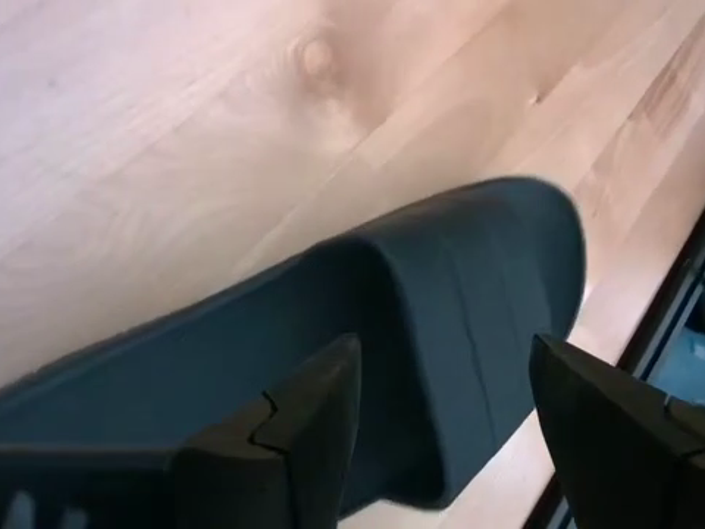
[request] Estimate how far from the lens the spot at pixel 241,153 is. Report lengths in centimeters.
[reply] approximately 17.1 cm
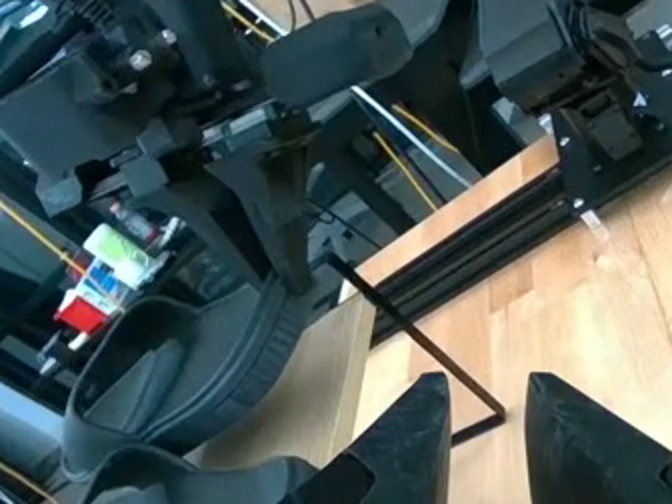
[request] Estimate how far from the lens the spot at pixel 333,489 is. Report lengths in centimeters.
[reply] approximately 6.5 cm
